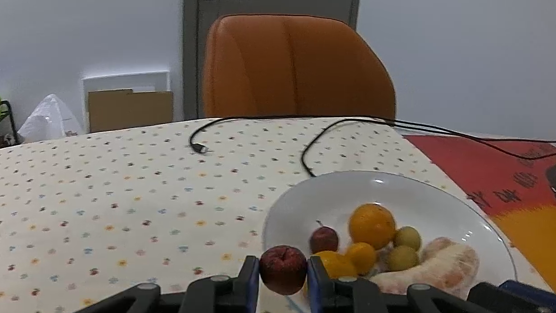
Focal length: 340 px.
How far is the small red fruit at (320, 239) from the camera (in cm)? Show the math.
Real size ≈ 2.4 cm
Opposite edges: (309, 241), (338, 237)
Apparent size = √((338 - 309)² + (241 - 237)²) = 29 px
Depth = focal length × real size / apparent size = 340 × 2.4 / 29 = 28.1 cm
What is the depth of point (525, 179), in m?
0.450
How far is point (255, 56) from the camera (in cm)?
59.9
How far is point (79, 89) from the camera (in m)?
1.415
